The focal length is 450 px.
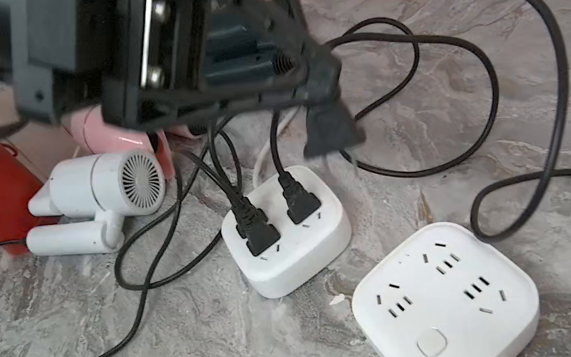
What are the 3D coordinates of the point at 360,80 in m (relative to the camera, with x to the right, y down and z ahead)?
(0.085, -0.097, 0.515)

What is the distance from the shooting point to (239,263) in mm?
373

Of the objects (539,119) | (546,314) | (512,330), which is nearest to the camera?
(512,330)

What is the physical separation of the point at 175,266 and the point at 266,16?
313 millimetres

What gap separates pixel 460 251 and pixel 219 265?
224 mm

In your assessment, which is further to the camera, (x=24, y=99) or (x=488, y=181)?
(x=488, y=181)

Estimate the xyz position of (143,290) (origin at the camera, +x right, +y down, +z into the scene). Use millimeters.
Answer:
(-131, 99, 415)

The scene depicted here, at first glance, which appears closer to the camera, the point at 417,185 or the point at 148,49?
the point at 148,49

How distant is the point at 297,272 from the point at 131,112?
0.210 meters

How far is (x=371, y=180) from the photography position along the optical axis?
0.411 meters

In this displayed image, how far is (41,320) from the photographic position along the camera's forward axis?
47.7 cm

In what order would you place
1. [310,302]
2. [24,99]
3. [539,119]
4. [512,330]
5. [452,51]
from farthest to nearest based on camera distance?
[452,51] → [539,119] → [310,302] → [512,330] → [24,99]

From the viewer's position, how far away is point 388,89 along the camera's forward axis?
0.486 meters

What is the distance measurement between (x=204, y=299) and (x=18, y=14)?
28.8 cm

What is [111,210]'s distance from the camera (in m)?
0.491

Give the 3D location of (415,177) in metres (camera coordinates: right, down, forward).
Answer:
(0.114, 0.001, 0.389)

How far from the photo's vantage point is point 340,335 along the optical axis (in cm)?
32.0

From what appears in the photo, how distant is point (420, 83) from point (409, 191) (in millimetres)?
134

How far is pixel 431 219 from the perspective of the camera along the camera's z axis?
355 millimetres

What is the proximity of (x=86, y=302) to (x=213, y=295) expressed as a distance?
15.8 centimetres

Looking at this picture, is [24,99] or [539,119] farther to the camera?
[539,119]

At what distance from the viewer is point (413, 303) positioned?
0.280 m

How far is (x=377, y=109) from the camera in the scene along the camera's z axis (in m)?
0.473
